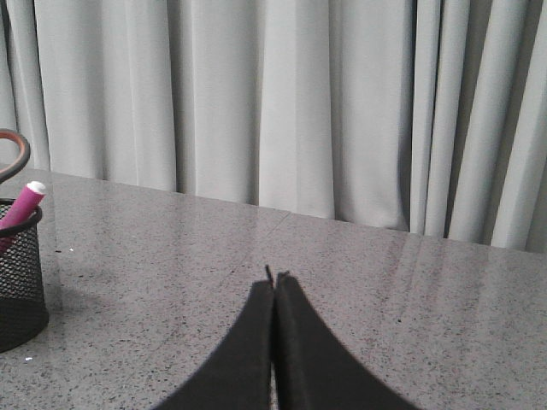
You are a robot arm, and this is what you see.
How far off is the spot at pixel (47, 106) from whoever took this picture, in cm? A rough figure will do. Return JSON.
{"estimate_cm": 78}

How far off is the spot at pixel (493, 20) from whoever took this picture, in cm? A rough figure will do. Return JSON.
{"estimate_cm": 53}

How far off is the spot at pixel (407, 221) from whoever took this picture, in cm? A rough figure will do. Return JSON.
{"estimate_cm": 66}

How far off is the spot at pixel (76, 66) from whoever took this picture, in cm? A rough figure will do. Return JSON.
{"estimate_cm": 74}

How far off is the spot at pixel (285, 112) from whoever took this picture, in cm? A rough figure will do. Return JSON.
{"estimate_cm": 65}

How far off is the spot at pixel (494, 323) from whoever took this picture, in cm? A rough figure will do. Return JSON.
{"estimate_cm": 40}

